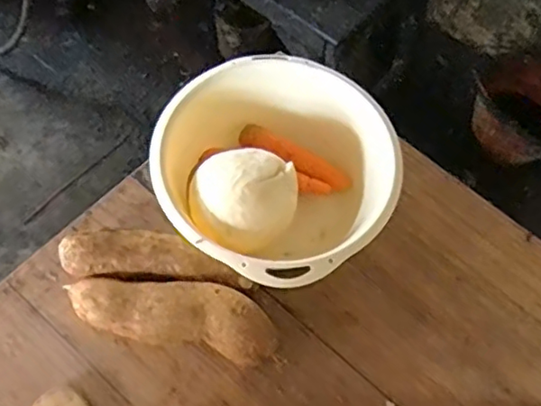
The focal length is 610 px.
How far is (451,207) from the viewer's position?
0.706 metres

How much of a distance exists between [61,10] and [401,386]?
58.64 inches

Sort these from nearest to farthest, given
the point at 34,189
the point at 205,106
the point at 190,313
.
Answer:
the point at 190,313, the point at 205,106, the point at 34,189

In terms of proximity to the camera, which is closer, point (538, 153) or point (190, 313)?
point (190, 313)

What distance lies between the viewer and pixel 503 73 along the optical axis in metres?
1.718

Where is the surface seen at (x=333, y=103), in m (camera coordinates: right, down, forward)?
(0.070, -0.111, 0.678)

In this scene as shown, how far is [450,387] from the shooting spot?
61.0cm

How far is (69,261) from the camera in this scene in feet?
1.984

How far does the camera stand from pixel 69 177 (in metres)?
1.558

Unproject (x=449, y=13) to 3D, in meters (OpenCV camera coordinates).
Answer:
(0.510, -0.538, 1.730)

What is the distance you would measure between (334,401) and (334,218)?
20.0cm

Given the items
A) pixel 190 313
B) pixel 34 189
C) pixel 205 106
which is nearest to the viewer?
pixel 190 313

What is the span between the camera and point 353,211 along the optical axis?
0.688 meters

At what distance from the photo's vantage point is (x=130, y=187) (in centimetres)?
69.0

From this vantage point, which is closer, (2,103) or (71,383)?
(71,383)

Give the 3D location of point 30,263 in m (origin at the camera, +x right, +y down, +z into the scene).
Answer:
(-0.249, 0.063, 0.643)

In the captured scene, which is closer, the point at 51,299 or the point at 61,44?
the point at 51,299

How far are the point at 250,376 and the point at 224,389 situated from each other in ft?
0.090

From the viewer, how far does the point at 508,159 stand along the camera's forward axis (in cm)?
164.0

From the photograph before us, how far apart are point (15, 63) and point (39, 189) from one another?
39.5 centimetres

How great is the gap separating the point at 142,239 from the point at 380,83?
1133 mm

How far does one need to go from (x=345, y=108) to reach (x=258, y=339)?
0.270 metres

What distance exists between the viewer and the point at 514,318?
651 mm
